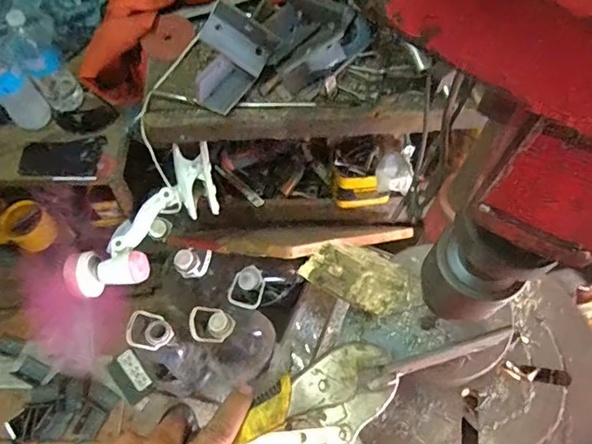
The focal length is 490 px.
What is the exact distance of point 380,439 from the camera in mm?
458

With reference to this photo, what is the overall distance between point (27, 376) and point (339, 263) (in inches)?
44.18

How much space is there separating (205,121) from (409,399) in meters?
0.489

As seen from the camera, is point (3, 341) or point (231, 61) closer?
point (231, 61)

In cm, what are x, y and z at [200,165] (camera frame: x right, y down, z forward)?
(-16.0, -9.4, 82.0)

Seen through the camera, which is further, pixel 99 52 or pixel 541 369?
pixel 99 52

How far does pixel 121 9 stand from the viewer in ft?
2.511

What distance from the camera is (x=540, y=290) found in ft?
1.667

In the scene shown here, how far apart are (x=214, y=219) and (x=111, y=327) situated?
0.543 metres

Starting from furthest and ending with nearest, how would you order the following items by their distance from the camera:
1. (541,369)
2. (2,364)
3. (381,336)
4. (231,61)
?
(2,364)
(231,61)
(541,369)
(381,336)

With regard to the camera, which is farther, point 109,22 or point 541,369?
point 109,22

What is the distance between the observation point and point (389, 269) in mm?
458

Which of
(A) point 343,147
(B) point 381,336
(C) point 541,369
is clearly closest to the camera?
(B) point 381,336

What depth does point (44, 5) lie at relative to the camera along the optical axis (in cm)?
108.8

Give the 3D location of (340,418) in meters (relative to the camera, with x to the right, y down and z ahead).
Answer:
(0.033, 0.145, 0.369)

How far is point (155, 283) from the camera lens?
131.6 cm

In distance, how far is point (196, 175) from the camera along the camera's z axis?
816mm

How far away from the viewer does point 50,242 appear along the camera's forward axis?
1295mm

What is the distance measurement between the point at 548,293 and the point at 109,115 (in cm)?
93.8

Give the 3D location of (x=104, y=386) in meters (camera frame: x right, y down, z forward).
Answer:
(-0.483, 0.413, 1.235)

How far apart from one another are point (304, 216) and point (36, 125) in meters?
0.647

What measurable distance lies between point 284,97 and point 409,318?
44.2 cm

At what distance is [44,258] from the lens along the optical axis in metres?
1.295
